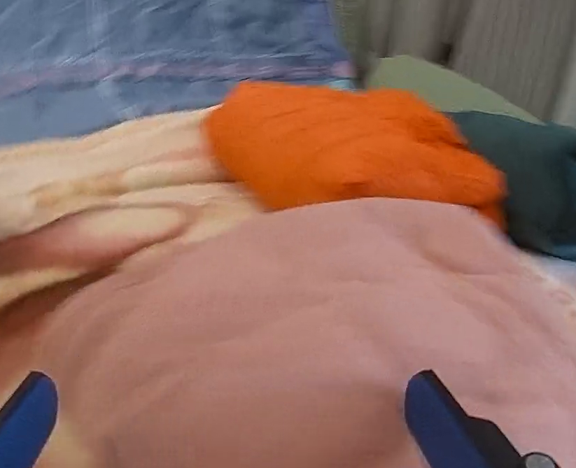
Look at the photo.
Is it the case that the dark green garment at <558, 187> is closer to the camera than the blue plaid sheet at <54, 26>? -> Yes
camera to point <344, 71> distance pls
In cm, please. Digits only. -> 113.9
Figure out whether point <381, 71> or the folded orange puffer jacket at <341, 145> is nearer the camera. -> folded orange puffer jacket at <341, 145>
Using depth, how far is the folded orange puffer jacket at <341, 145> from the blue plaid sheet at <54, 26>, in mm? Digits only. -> 779
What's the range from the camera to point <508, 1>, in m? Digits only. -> 0.977
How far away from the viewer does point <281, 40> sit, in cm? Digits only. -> 105.3
